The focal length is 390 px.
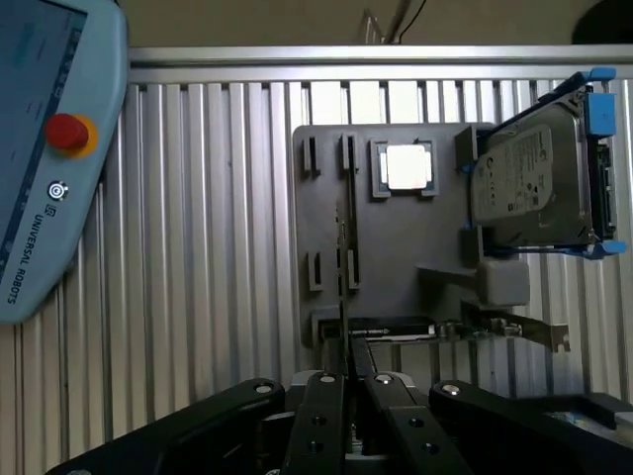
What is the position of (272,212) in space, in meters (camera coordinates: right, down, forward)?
(-0.043, -0.029, 0.384)

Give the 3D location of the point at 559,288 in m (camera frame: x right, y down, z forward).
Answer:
(0.256, 0.049, 0.405)

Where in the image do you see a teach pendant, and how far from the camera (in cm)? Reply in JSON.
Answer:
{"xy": [40, 148], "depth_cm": 33.0}

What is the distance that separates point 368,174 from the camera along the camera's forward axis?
0.379m

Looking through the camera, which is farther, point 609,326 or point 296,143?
point 609,326

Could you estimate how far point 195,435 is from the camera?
85 mm

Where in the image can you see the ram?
(343, 298)

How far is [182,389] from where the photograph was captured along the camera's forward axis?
371 millimetres

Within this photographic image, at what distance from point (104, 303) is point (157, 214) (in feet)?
0.327

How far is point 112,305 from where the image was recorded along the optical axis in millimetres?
369

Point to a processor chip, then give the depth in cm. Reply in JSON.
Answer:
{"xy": [406, 166], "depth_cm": 36.9}

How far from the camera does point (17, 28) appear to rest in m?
0.333

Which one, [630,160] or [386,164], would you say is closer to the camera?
[386,164]

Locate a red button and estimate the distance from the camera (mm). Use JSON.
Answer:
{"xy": [65, 132], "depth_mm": 312}

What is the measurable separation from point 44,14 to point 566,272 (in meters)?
0.554

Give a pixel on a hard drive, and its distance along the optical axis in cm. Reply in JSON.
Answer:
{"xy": [534, 182], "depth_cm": 28.2}

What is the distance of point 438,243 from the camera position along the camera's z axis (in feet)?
1.257

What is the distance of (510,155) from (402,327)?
162 millimetres

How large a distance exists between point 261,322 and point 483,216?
23.1 centimetres

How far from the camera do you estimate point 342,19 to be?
1.285 m

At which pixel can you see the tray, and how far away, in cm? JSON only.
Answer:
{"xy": [396, 257], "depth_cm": 38.0}

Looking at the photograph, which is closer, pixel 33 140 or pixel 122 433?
pixel 33 140

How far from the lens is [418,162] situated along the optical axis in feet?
1.215
